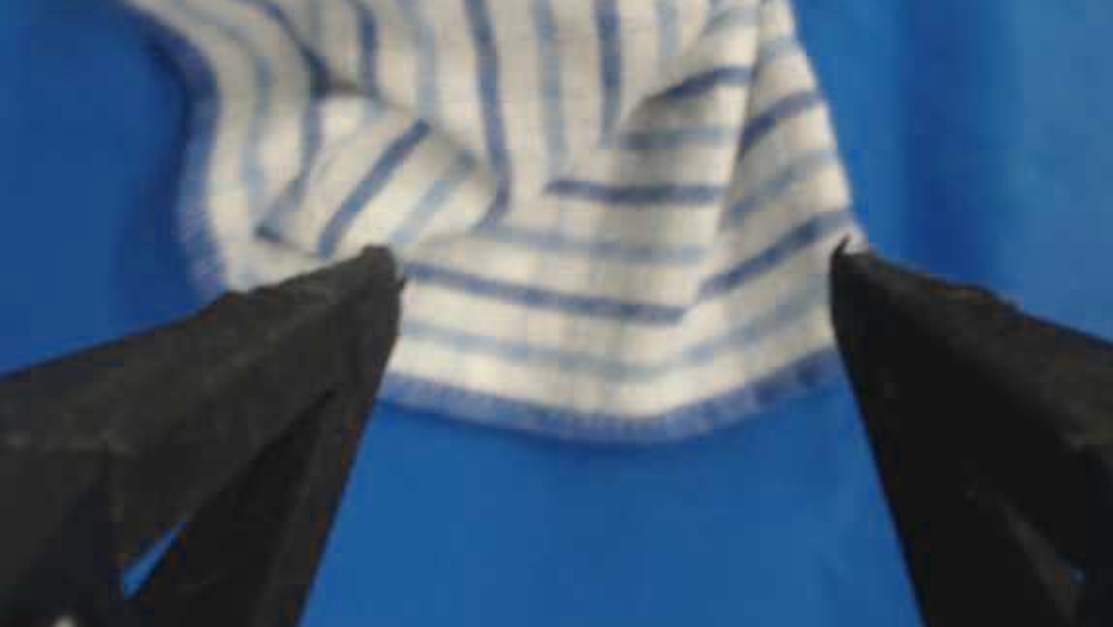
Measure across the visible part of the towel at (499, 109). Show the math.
Real size ~ 15.5 cm
Endpoints: (192, 109), (826, 109)
Size in the image = 826 - 192 = 634 px
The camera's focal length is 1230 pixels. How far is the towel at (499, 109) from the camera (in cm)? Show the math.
Distance from the camera = focal length * real size / size in the image = 1230 * 15.5 / 634 = 30.1 cm
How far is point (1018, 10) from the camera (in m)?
0.321
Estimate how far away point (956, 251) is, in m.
0.307
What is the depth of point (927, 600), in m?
0.129
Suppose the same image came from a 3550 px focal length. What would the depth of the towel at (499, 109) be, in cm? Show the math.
Distance from the camera = focal length * real size / size in the image = 3550 * 15.5 / 634 = 86.8 cm
